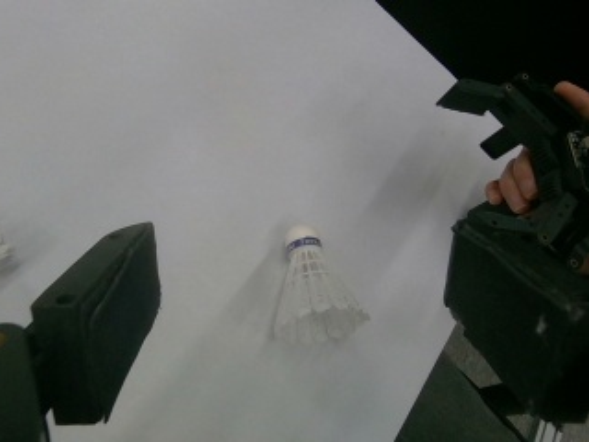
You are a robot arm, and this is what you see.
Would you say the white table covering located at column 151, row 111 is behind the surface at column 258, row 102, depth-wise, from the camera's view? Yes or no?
No
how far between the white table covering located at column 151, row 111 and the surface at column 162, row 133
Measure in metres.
0.02 meters
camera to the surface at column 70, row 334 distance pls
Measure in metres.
0.06 meters
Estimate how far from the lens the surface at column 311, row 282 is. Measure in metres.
0.26 meters
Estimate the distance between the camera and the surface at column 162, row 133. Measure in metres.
0.29 meters
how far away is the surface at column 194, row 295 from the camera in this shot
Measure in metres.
0.26 meters
